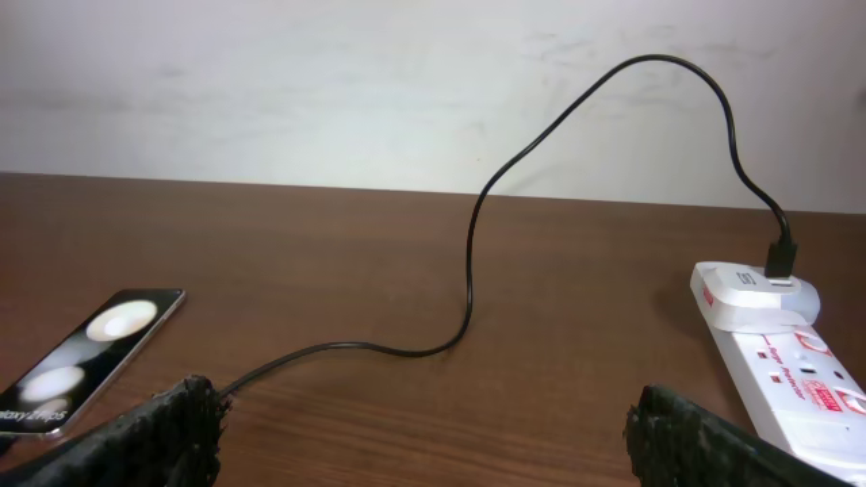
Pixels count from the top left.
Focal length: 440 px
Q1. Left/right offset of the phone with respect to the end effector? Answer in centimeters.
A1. 28.2 centimeters left

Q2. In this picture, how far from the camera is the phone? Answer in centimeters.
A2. roughly 31.9 centimeters

